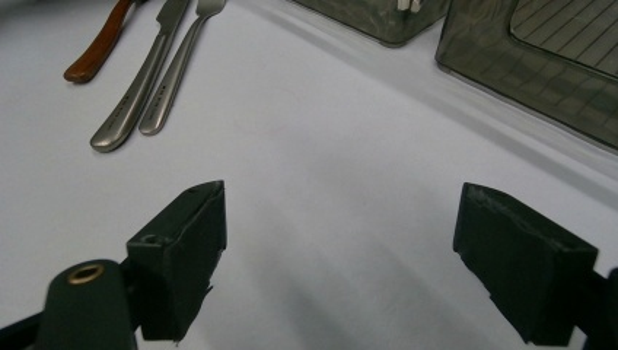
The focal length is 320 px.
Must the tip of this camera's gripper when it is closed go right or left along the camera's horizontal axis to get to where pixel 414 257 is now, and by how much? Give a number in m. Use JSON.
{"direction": "right", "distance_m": 0.033}

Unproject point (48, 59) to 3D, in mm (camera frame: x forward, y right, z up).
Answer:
(240, -199, 90)

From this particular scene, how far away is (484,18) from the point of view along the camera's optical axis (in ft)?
0.498

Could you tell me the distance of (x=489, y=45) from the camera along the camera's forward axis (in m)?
0.158

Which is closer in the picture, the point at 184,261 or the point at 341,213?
the point at 184,261

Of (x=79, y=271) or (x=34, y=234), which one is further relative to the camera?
(x=34, y=234)

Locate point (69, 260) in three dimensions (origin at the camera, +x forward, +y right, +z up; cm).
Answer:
(13.8, -10.5, -3.7)

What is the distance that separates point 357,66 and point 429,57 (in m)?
0.045

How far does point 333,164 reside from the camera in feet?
0.508

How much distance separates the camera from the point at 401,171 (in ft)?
0.489

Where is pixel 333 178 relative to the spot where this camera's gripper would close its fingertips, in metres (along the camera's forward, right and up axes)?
(0.038, 0.003, 0.007)

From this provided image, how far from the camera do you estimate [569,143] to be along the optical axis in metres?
0.150

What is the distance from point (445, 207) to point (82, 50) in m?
0.281

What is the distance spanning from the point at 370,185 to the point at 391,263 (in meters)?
0.037

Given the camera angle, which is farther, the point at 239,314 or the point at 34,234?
the point at 34,234

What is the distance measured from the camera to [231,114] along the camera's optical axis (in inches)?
7.20

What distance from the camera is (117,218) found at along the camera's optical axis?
148mm

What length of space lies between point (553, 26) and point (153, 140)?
0.839 feet

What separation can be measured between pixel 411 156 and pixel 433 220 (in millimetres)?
35

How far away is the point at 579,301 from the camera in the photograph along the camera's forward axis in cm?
6.4

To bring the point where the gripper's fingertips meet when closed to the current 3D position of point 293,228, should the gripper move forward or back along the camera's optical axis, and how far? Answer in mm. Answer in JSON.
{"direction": "forward", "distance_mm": 24}

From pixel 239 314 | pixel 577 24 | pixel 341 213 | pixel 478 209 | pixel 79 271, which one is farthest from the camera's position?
pixel 577 24

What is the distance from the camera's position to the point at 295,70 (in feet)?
0.660

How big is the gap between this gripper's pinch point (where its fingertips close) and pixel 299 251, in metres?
0.032

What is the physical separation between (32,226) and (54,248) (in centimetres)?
2.1

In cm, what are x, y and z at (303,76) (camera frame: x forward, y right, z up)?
(19.7, -0.3, 6.2)

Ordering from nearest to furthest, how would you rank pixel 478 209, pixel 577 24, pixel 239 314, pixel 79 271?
pixel 79 271 → pixel 478 209 → pixel 239 314 → pixel 577 24
